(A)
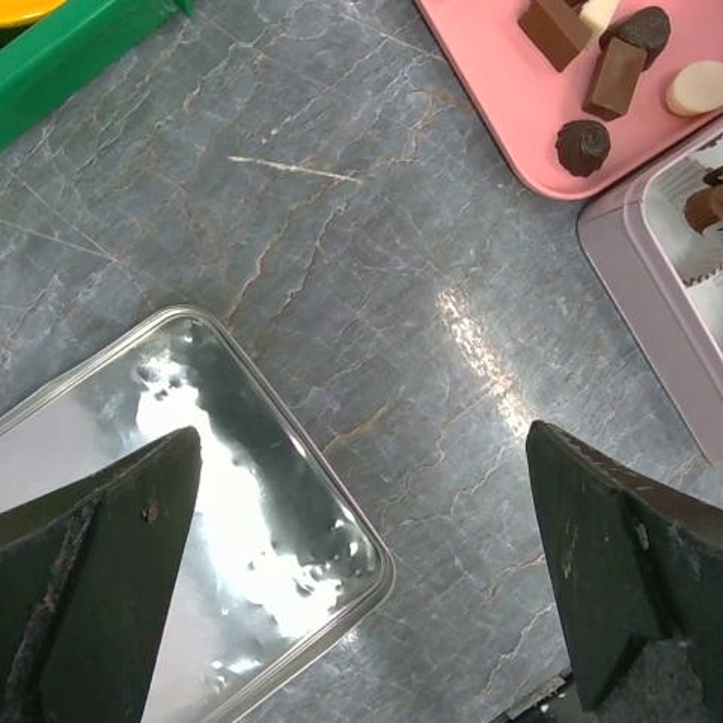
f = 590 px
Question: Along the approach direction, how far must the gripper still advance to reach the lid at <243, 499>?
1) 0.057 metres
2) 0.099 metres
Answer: 1) 0.057 metres

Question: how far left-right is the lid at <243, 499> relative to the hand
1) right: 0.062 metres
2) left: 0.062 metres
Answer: 2) left: 0.062 metres

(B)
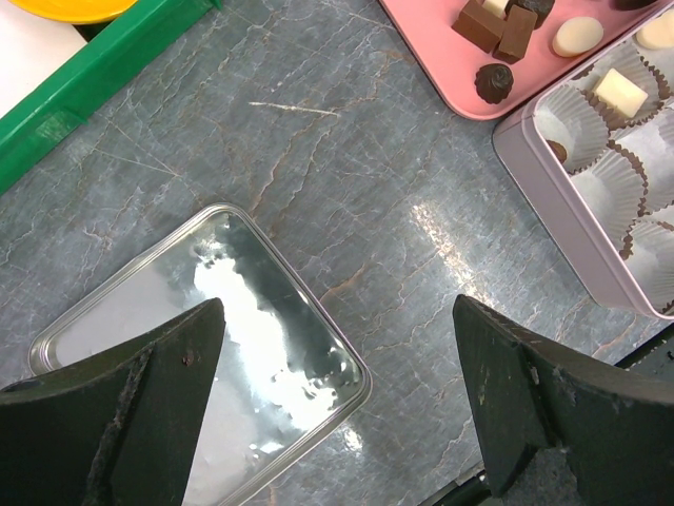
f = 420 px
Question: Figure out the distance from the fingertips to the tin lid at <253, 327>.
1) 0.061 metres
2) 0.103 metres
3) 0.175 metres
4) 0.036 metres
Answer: 3) 0.175 metres

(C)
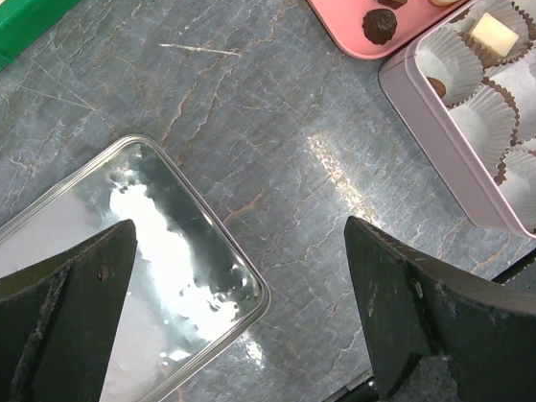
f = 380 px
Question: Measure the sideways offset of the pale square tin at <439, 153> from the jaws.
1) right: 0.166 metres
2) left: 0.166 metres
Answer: 1) right: 0.166 metres

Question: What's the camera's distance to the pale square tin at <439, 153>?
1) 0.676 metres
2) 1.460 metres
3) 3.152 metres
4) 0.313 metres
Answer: 4) 0.313 metres

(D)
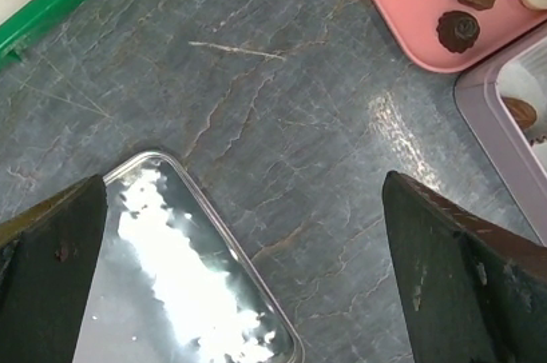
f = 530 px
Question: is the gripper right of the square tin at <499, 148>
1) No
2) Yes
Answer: 1) No

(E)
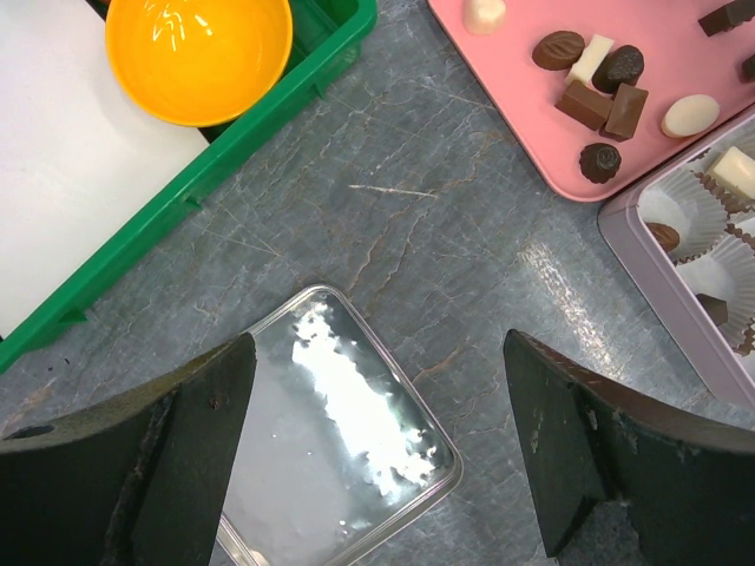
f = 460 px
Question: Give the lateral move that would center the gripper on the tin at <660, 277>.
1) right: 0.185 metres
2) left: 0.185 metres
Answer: 1) right: 0.185 metres

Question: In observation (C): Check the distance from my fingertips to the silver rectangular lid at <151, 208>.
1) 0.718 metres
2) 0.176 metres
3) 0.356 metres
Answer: 2) 0.176 metres

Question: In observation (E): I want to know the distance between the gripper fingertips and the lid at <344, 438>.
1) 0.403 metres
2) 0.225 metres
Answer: 2) 0.225 metres

